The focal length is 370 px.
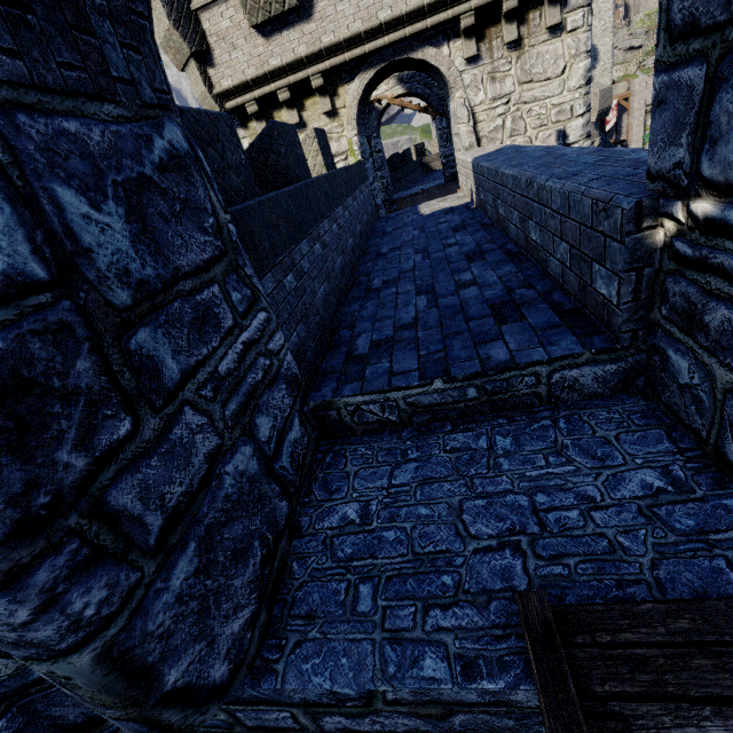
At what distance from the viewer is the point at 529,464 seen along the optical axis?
2.67 m

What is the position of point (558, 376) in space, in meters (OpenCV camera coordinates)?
(1.55, 0.08, 2.96)

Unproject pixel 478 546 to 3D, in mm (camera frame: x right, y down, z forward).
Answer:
(693, 1120, 2275)

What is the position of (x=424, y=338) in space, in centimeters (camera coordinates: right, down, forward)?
(60, -29, 381)

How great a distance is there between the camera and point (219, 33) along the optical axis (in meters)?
9.48

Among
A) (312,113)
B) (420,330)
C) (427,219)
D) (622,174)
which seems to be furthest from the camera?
(312,113)

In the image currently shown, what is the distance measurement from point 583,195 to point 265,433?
3.06m

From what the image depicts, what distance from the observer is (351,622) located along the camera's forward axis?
212 centimetres

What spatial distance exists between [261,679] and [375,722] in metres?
0.69

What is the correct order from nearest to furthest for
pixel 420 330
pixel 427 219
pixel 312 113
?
pixel 420 330, pixel 427 219, pixel 312 113

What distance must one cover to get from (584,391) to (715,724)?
6.67ft

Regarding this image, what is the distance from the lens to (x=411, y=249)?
7.13 m

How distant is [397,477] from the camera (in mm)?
2930

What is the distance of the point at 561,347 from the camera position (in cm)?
296

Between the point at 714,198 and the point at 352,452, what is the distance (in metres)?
2.89

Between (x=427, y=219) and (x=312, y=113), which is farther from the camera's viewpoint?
(x=312, y=113)

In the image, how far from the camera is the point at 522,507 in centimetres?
240

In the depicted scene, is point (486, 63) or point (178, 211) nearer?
point (178, 211)

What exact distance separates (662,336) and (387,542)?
2.36m

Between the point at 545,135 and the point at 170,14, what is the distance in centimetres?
1018

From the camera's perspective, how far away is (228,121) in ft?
14.6

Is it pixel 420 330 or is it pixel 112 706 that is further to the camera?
pixel 420 330

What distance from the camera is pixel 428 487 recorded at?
276 centimetres
